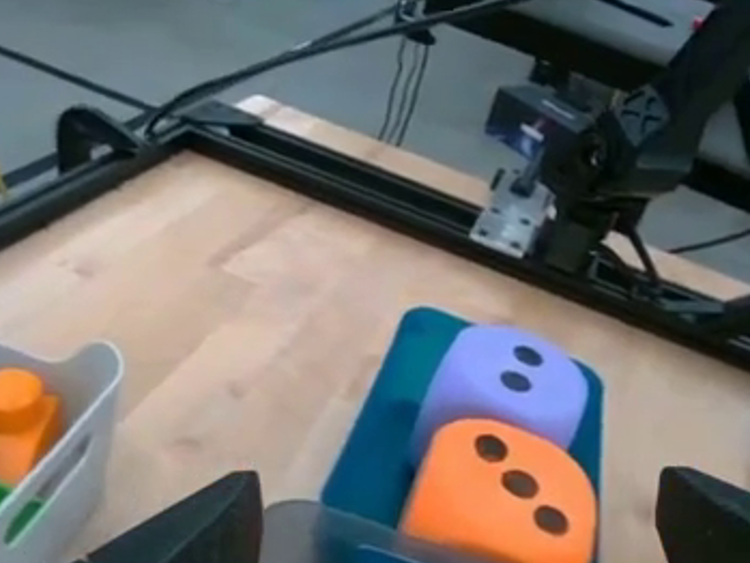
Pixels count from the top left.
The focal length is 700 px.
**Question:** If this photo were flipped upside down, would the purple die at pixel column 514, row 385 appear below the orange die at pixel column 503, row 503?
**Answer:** Yes

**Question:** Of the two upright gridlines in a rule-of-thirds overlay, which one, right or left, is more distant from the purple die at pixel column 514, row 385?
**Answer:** Left

